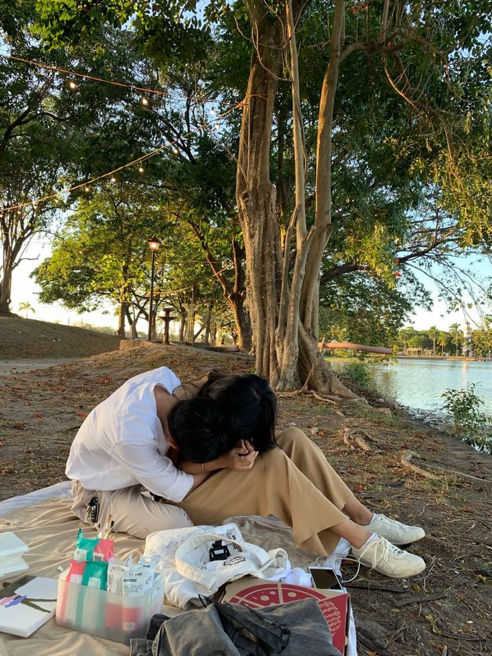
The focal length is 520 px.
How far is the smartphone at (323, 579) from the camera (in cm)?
228.9
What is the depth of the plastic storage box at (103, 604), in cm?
177.2
